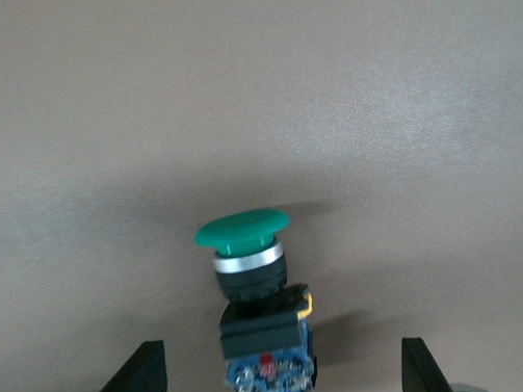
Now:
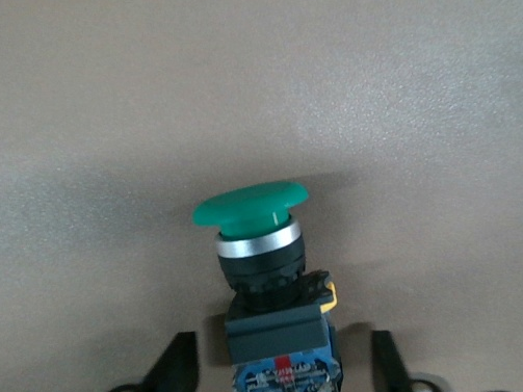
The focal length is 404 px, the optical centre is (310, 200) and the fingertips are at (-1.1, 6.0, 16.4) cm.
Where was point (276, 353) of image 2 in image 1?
[260, 351]
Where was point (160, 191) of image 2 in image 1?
[167, 215]
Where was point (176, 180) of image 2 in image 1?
[180, 205]
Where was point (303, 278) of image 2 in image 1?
[284, 289]
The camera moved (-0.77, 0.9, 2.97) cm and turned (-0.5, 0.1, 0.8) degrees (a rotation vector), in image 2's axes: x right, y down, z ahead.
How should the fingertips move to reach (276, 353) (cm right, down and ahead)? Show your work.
Same point in image 1: (260, 351)
Lens distortion: small
Without the rotation = (260, 351) rotated by (0.5, -0.1, -0.8) degrees = (262, 348)
Parallax in x = 262 - 276 = -14 px
Pixels from centre = 262 - 310 = -48 px
Depth = (focal length × move right - pixels from centre × move ahead) / parallax = (404 × (-0.77) - (-48) × 2.97) / (-14) = (-311.08 - (-142.56)) / (-14) = -168.52 / (-14) = 12.0 cm
Right of the camera = (x - centre x) × depth / focal length = (276 - 310) × 12.0 / 404 = -1.0 cm
Down from the camera = (y - centre y) × depth / focal length = (353 - 200) × 12.0 / 404 = 4.5 cm
From the fingertips = (right, down, depth) - fingertips = (-1.0, 4.5, 12.0) - (-1.1, 6.0, 16.4) = (0.1, -1.5, -4.4) cm
Is that point where the fingertips would close? no
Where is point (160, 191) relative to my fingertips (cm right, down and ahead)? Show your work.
Same point in image 1: (167, 215)
Lens distortion: small
Without the rotation = (167, 215) rotated by (0.5, -0.1, -0.8) degrees = (166, 213)
Parallax in y = 213 - 191 = 22 px
Pixels from centre = 213 - 200 = 13 px
Depth = (focal length × move down - pixels from centre × move ahead) / parallax = (404 × 0.9 - 13 × 2.97) / 22 = (363.6 - 38.61) / 22 = 324.99 / 22 = 14.8 cm
Right of the camera = (x - centre x) × depth / focal length = (160 - 310) × 14.8 / 404 = -5.5 cm
Down from the camera = (y - centre y) × depth / focal length = (191 - 200) × 14.8 / 404 = -0.3 cm
From the fingertips = (right, down, depth) - fingertips = (-5.5, -0.3, 14.8) - (-1.1, 6.0, 16.4) = (-4.4, -6.3, -1.6) cm
Is that point where the fingertips would close? no
